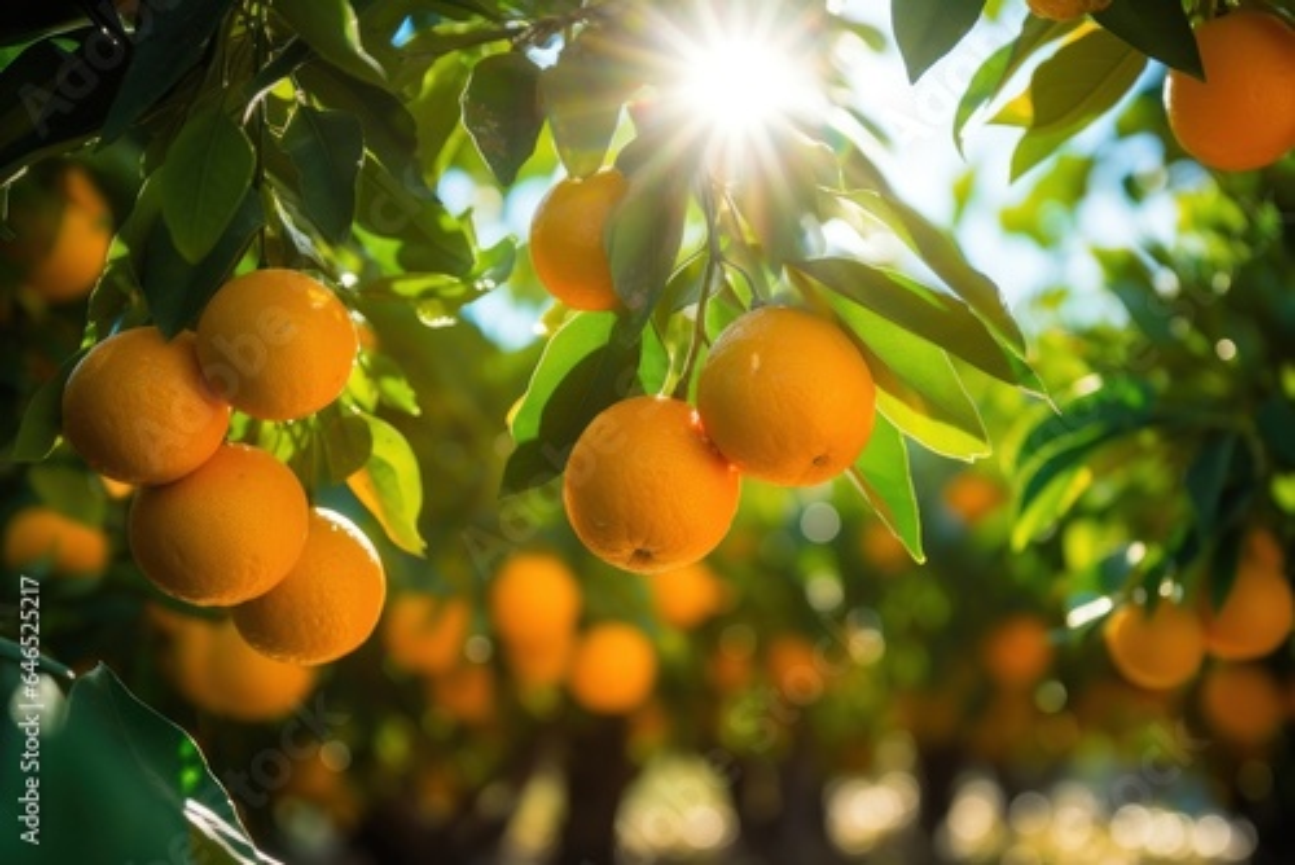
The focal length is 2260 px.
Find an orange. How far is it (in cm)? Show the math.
Pixel: (786, 397)
Edge pixels: (729, 327), (848, 467)
Span in the image = √((848 − 729)² + (467 − 327)²) = 184 px
Actual span ≈ 7.5 cm
Distance from the camera = focal length × actual span / span in the image = 2260 × 7.5 / 184 = 92.1 cm
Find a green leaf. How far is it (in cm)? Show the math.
Pixel: (915, 312)
Edge pixels: (799, 262), (1021, 381)
Span in the image = √((1021 − 799)² + (381 − 262)²) = 252 px
Actual span ≈ 10.5 cm
Distance from the camera = focal length × actual span / span in the image = 2260 × 10.5 / 252 = 94.2 cm
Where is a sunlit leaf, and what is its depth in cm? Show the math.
Pixel: (205, 182)
Edge pixels: (187, 260), (221, 112)
Span in the image = √((221 − 187)² + (260 − 112)²) = 152 px
Actual span ≈ 6.0 cm
Distance from the camera = focal length × actual span / span in the image = 2260 × 6.0 / 152 = 89.2 cm
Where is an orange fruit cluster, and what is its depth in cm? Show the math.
Pixel: (234, 483)
Edge pixels: (187, 332), (301, 664)
Span in the image = √((301 − 187)² + (664 − 332)²) = 351 px
Actual span ≈ 14.8 cm
Distance from the camera = focal length × actual span / span in the image = 2260 × 14.8 / 351 = 95.3 cm
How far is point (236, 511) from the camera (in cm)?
95.7
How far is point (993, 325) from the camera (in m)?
0.96
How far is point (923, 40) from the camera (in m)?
0.92
